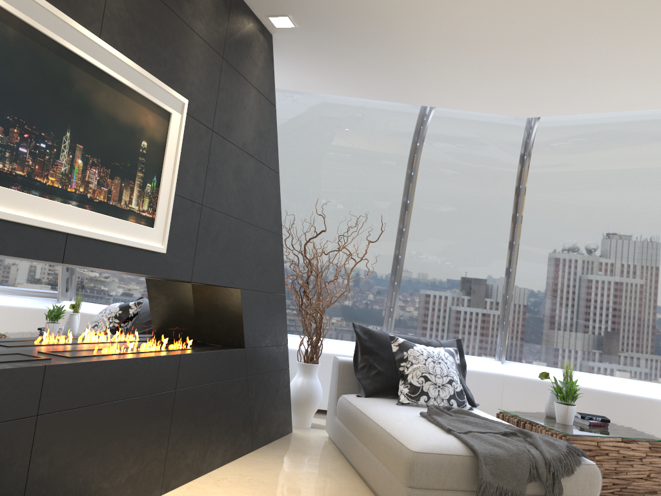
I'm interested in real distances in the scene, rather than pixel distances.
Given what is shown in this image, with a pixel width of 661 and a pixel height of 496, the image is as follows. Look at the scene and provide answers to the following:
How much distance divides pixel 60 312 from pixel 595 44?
3.42 m

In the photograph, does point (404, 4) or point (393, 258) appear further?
point (393, 258)

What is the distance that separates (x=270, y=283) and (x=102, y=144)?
1.99 m

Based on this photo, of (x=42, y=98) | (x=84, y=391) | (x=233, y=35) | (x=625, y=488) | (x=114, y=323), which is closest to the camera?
(x=42, y=98)

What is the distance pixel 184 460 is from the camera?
10.8 ft

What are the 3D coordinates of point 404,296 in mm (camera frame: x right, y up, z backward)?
(818, -532, -6335)

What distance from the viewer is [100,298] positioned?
305 cm

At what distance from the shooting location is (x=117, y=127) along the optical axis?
8.23 feet

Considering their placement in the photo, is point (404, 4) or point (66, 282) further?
point (404, 4)

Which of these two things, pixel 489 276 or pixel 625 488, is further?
pixel 489 276

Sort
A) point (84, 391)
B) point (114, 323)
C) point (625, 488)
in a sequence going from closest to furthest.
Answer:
1. point (84, 391)
2. point (114, 323)
3. point (625, 488)

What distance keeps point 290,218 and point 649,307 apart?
12.2ft

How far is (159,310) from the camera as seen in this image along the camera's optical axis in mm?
3564

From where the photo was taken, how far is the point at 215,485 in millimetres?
3352

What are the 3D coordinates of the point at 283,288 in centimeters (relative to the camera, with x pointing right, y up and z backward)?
(-37, -31, -446)

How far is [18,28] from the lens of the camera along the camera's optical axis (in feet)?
6.52

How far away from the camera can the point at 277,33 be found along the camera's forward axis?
3.89m

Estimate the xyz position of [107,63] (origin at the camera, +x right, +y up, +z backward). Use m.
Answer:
(-0.94, 0.77, -2.41)

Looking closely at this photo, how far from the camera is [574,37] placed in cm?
347

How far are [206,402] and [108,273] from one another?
99cm

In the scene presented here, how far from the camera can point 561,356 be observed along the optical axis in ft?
20.1

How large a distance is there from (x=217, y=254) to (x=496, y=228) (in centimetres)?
369

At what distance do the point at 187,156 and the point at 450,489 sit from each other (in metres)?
2.25
